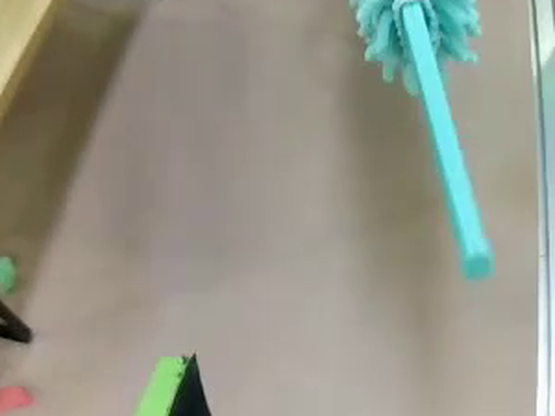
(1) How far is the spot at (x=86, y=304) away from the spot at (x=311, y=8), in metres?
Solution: 0.377
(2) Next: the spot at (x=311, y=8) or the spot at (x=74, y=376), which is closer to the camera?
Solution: spot at (x=74, y=376)
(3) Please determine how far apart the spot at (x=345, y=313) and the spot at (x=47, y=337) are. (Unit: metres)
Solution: 0.238
